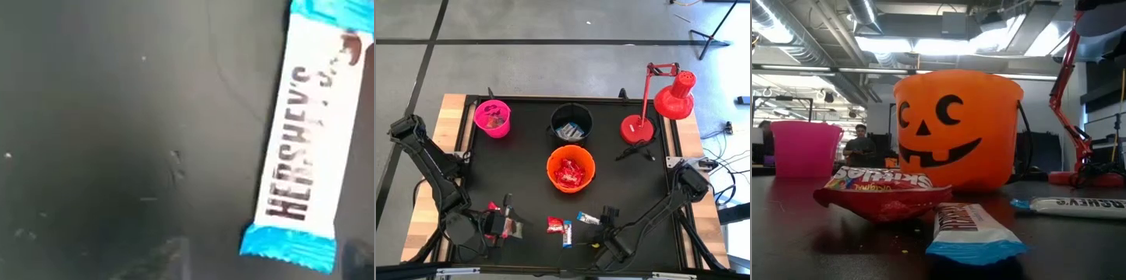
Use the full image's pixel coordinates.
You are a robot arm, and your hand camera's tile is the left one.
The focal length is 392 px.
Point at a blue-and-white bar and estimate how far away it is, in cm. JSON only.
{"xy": [312, 144], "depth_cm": 13.6}
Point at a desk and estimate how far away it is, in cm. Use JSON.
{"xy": [6, 119], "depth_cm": 11.6}
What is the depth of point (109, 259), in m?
0.13
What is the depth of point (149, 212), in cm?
12.8
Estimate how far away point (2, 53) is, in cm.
11.4
